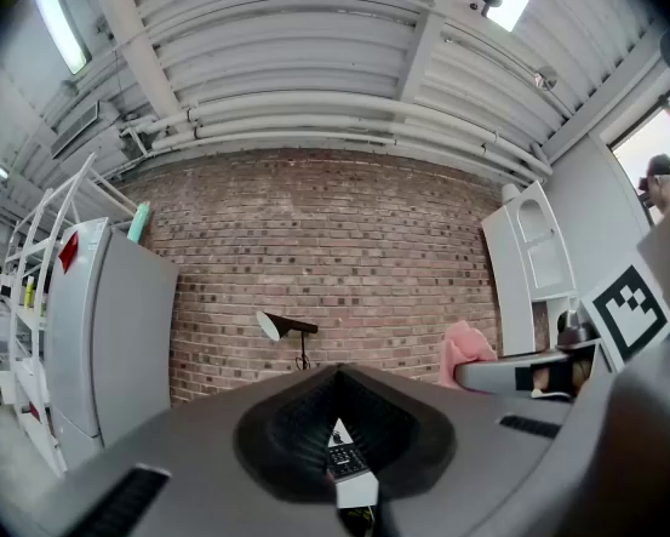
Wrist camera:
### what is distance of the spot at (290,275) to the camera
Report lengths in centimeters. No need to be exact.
about 102 cm

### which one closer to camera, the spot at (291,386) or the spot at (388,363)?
the spot at (291,386)

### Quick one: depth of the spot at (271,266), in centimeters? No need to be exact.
about 103 cm

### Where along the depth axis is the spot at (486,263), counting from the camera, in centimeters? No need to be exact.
about 120 cm

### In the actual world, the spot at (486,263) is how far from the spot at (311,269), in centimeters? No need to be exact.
about 134 cm

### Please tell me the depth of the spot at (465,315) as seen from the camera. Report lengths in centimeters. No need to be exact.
about 106 cm

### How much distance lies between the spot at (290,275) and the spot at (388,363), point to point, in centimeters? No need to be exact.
about 75 cm

